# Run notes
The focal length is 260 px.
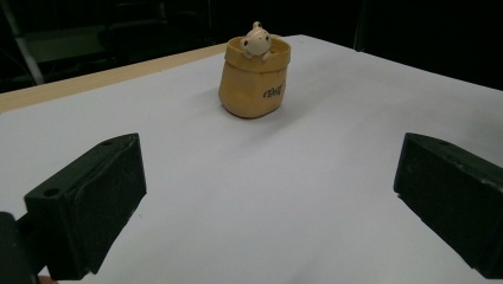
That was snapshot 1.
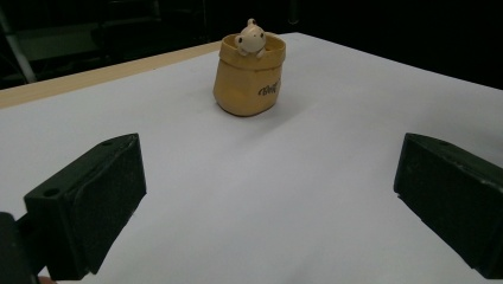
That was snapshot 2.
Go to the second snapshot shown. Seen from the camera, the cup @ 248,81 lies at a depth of 28 cm.
